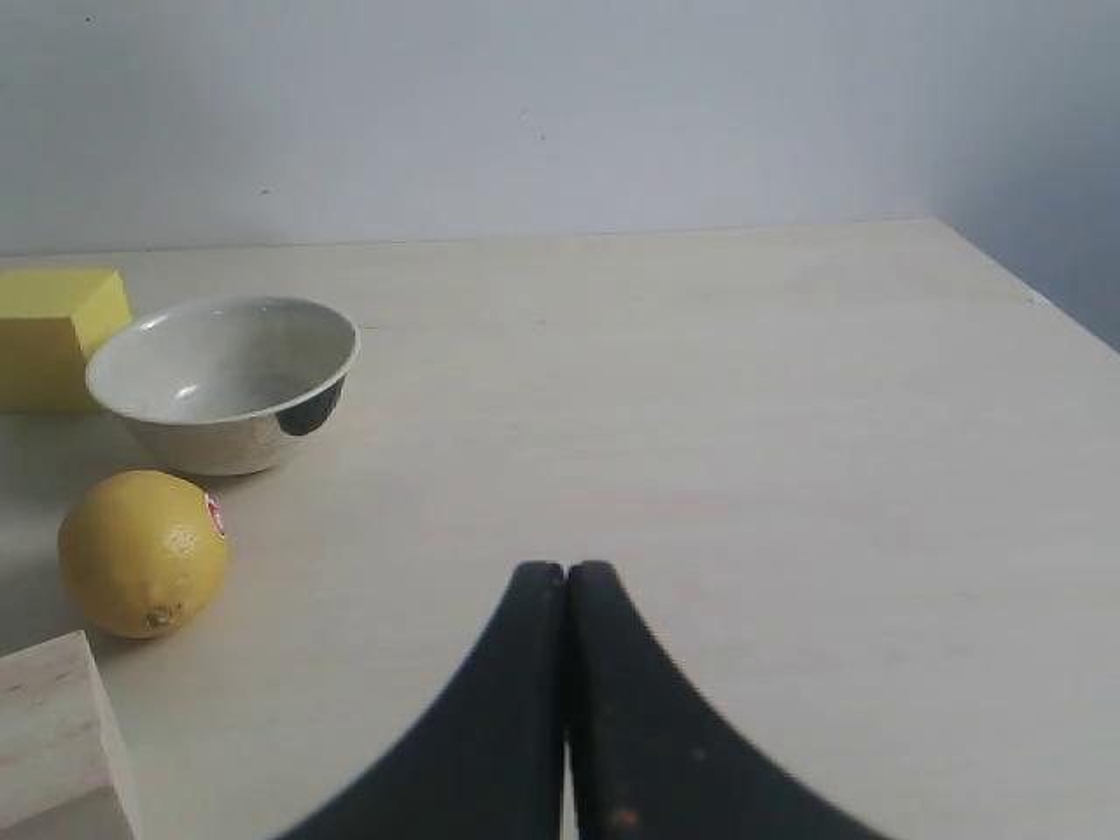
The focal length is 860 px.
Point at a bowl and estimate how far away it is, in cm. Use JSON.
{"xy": [219, 384], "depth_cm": 47.4}
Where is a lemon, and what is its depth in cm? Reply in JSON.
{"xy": [142, 543], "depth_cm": 31.6}
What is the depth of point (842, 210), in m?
0.721
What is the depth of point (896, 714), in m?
0.318
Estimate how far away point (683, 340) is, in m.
0.555
